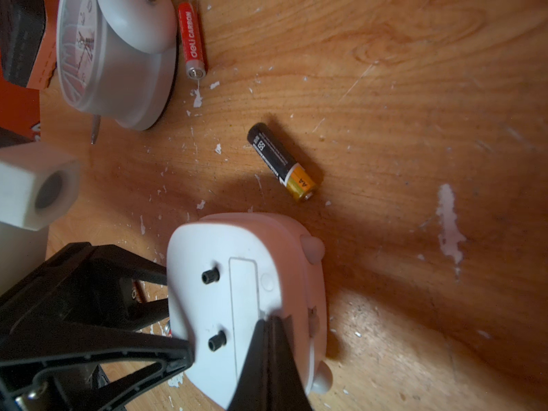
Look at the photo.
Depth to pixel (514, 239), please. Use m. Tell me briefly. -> Relative to the camera, pixel (514, 239) sits at a depth of 0.08m.
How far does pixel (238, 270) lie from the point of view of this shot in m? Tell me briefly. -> The depth of pixel (238, 270) is 0.10m.
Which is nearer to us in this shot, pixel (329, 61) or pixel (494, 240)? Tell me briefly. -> Looking at pixel (329, 61) and pixel (494, 240), the camera sits closer to pixel (494, 240).
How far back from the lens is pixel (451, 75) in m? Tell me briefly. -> From the lens, pixel (451, 75) is about 0.09m away.
